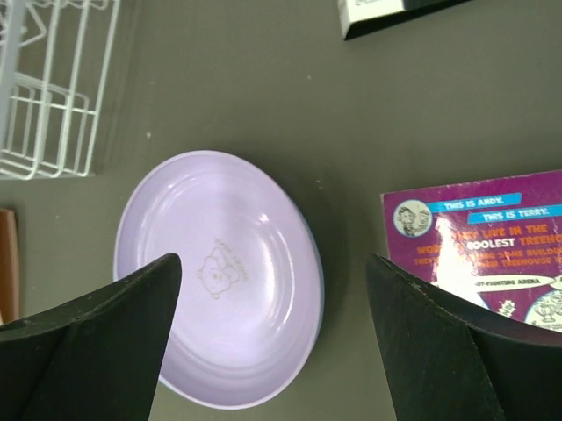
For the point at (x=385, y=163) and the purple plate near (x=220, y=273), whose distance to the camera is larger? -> the purple plate near (x=220, y=273)
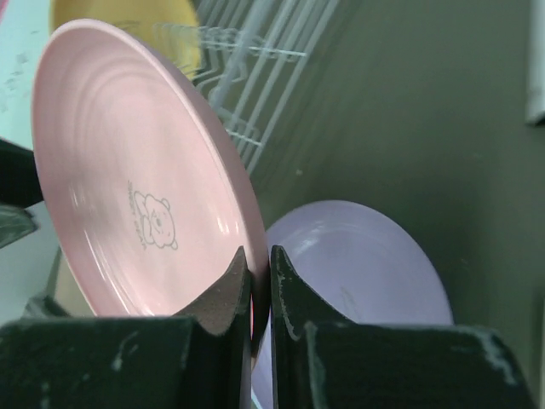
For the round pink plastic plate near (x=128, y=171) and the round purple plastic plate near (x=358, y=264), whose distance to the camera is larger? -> the round purple plastic plate
